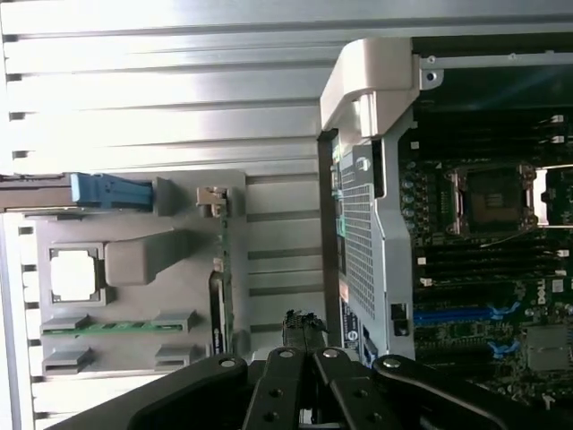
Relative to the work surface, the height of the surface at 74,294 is 2.5 centimetres.
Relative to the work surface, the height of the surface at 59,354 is 2.2 centimetres.
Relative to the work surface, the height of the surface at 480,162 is 1.6 centimetres.
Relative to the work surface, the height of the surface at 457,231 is 1.8 centimetres.
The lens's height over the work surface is 37.5 centimetres.
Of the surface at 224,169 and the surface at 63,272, the surface at 63,272 is higher.
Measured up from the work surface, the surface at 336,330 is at 1.6 centimetres.
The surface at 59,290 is 2.6 centimetres above the work surface.
